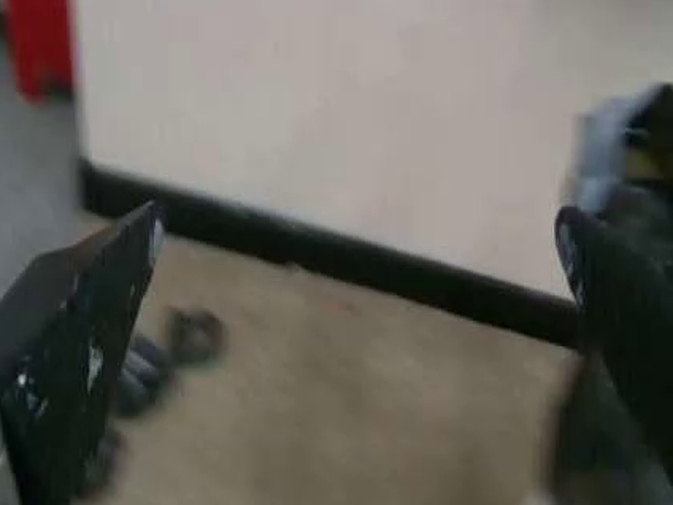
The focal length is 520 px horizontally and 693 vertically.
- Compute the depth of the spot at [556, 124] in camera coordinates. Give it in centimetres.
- The spot at [556, 124] sits about 52.5 cm away.
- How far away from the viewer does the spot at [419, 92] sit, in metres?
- Approximately 0.523 m.
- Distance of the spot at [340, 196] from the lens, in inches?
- The camera is 23.3 in from the spot at [340, 196].
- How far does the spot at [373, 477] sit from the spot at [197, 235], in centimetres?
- roughly 30.0 cm
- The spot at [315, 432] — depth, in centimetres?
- 51.5 cm from the camera.
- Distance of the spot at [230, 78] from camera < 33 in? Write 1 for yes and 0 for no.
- 1
